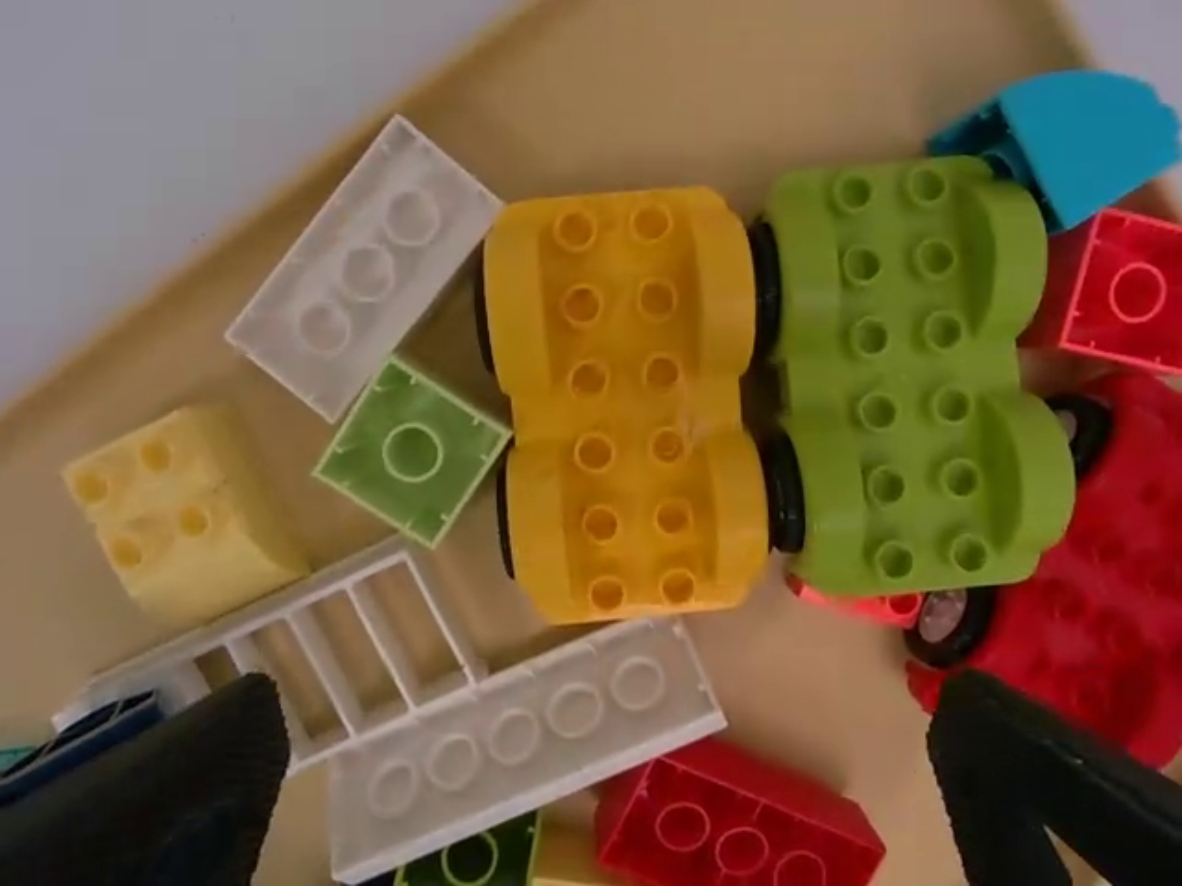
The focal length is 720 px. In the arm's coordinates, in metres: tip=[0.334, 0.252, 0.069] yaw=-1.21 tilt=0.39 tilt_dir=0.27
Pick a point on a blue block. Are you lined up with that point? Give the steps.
Blue block: at (1081, 146)
Spot straight below the gripper: (599, 581)
Offset right in the picture: about 0.103 m
Offset up in the picture: about 0.095 m
Picture right, in the arm's axes = (cos(yaw), sin(yaw)) = (cos(-1.21), sin(-1.21)) = (0.353, -0.936)
Picture up, in the arm's axes = (-sin(yaw), cos(yaw)) = (0.936, 0.353)
Move = offset right * picture right + offset up * picture up = 0.103 * (0.353, -0.936) + 0.095 * (0.936, 0.353) = (0.125, -0.063) m
Goal = tip + move = (0.334, 0.252) + (0.125, -0.063) = (0.459, 0.189) m
Distance to move = sqrt(0.125^2 + (-0.063)^2) = 0.140 m
Lined up (within 0.02 m)? 0.140 >= 0.02, so no
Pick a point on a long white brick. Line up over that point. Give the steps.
Long white brick: at (538, 741)
Spot straight below the gripper: (599, 581)
Offset right in the picture: about -0.015 m
Offset up in the picture: about -0.040 m
Picture right, in the arm's axes = (cos(yaw), sin(yaw)) = (cos(-1.21), sin(-1.21)) = (0.353, -0.936)
Picture up, in the arm's axes = (-sin(yaw), cos(yaw)) = (0.936, 0.353)
Move = offset right * picture right + offset up * picture up = -0.015 * (0.353, -0.936) + (-0.040) * (0.936, 0.353) = (-0.043, 0.000) m
Goal = tip + move = (0.334, 0.252) + (-0.043, 0.000) = (0.291, 0.252) m
Distance to move = sqrt((-0.043)^2 + 0.000^2) = 0.043 m
Lined up to begin with (within 0.02 m)? 0.043 >= 0.02, so no
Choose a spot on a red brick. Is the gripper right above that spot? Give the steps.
Red brick: at (739, 820)
Spot straight below the gripper: (599, 581)
Offset right in the picture: about 0.033 m
Offset up in the picture: about -0.062 m
Picture right, in the arm's axes = (cos(yaw), sin(yaw)) = (cos(-1.21), sin(-1.21)) = (0.353, -0.936)
Picture up, in the arm's axes = (-sin(yaw), cos(yaw)) = (0.936, 0.353)
Move = offset right * picture right + offset up * picture up = 0.033 * (0.353, -0.936) + (-0.062) * (0.936, 0.353) = (-0.046, -0.053) m
Goal = tip + move = (0.334, 0.252) + (-0.046, -0.053) = (0.288, 0.199) m
Distance to move = sqrt((-0.046)^2 + (-0.053)^2) = 0.070 m
Lined up (within 0.02 m)? 0.070 >= 0.02, so no
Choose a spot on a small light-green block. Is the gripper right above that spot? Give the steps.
Small light-green block: at (410, 449)
Spot straight below the gripper: (599, 581)
Offset right in the picture: about -0.043 m
Offset up in the picture: about 0.030 m
Picture right, in the arm's axes = (cos(yaw), sin(yaw)) = (cos(-1.21), sin(-1.21)) = (0.353, -0.936)
Picture up, in the arm's axes = (-sin(yaw), cos(yaw)) = (0.936, 0.353)
Move = offset right * picture right + offset up * picture up = -0.043 * (0.353, -0.936) + 0.030 * (0.936, 0.353) = (0.013, 0.051) m
Goal = tip + move = (0.334, 0.252) + (0.013, 0.051) = (0.347, 0.303) m
Distance to move = sqrt(0.013^2 + 0.051^2) = 0.053 m
Lined up (within 0.02 m)? 0.053 >= 0.02, so no
